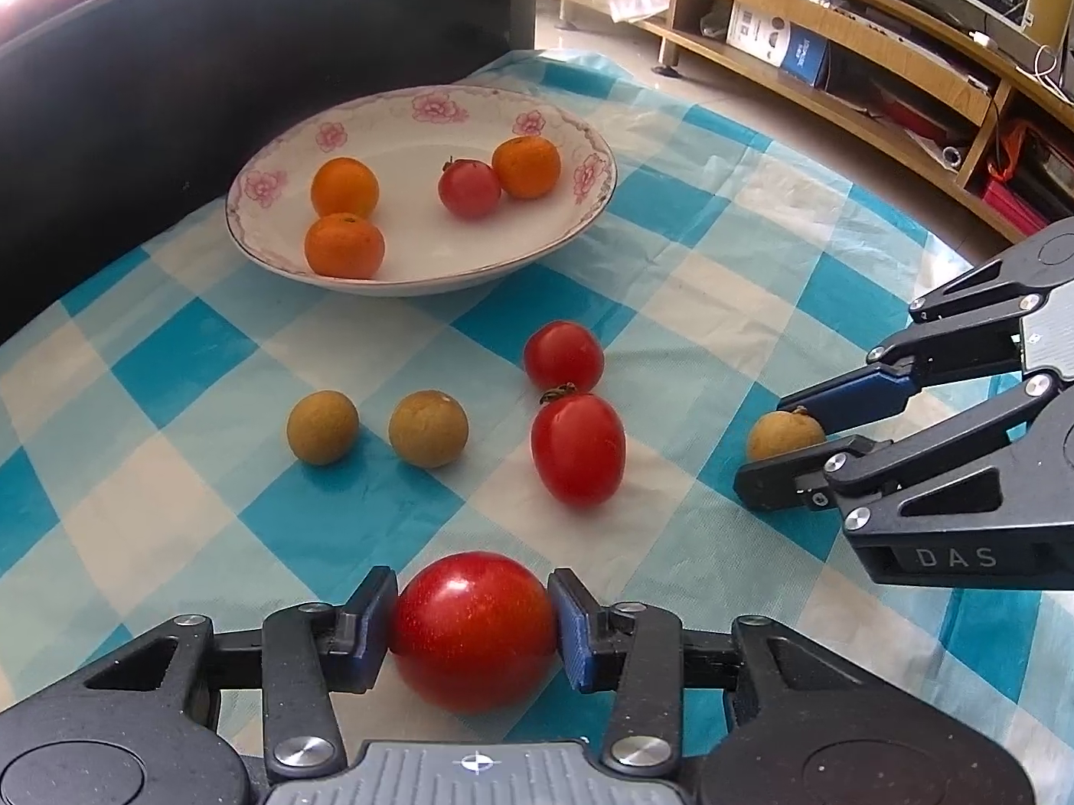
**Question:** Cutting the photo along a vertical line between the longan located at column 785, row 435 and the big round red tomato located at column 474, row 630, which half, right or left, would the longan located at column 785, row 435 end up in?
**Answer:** Right

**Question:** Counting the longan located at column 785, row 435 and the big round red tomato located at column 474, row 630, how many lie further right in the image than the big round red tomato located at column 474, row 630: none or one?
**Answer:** One

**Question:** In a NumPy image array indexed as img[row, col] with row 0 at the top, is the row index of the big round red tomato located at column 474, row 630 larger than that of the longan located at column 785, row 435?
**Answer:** Yes

